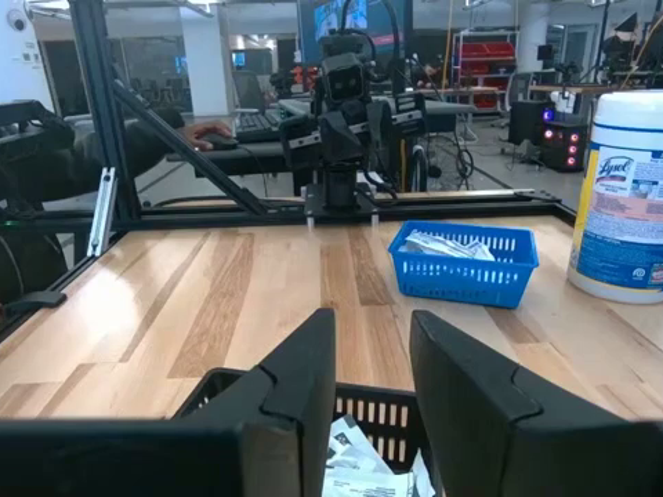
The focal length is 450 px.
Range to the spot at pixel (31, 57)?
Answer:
107.9 inches
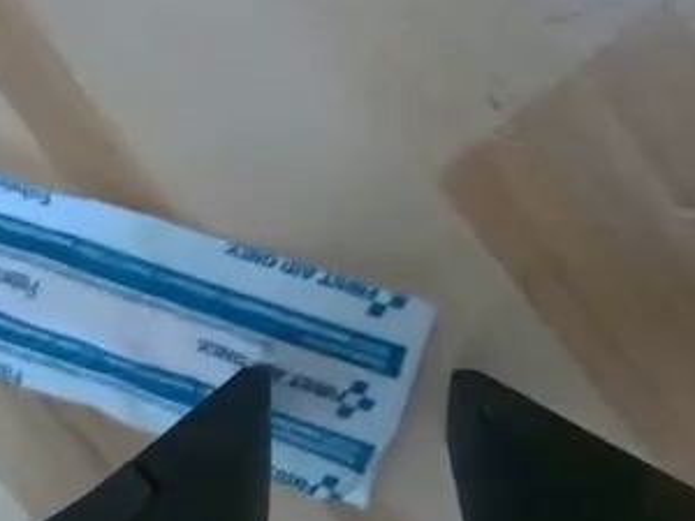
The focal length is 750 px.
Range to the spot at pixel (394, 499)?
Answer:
4.4 inches
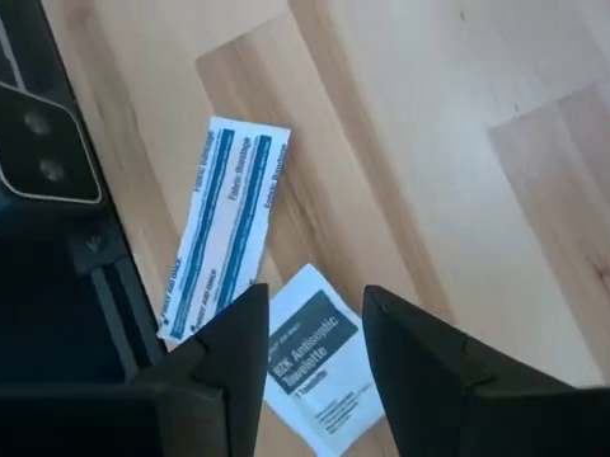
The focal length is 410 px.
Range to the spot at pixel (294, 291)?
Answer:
6.0 inches
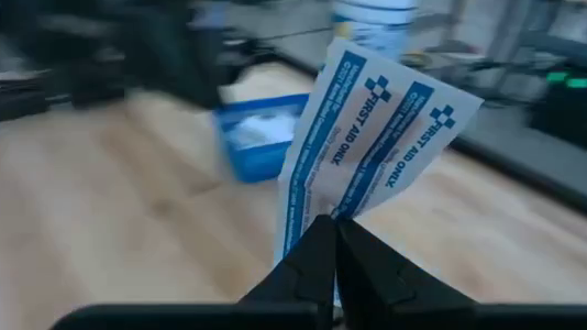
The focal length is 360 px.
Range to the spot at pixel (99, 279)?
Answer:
12.2 inches
